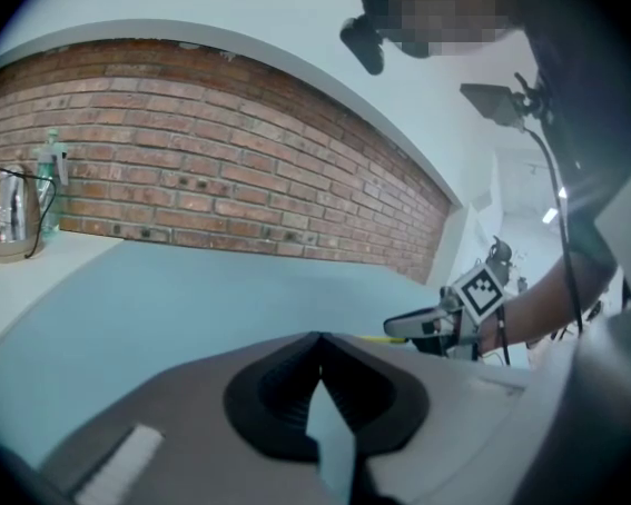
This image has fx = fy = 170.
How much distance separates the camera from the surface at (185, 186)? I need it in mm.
Depth: 420 mm.

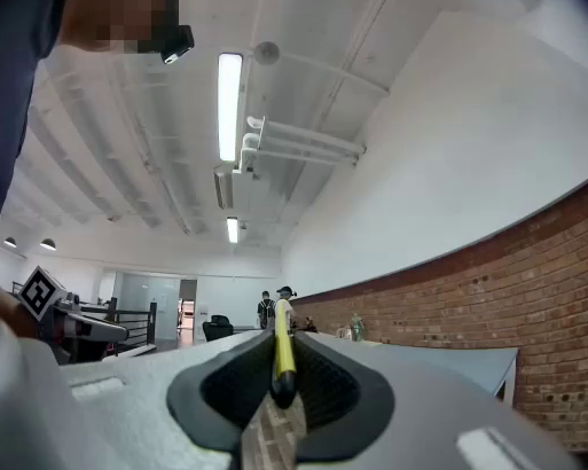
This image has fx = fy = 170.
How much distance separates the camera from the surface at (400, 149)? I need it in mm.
Depth: 1310 mm.

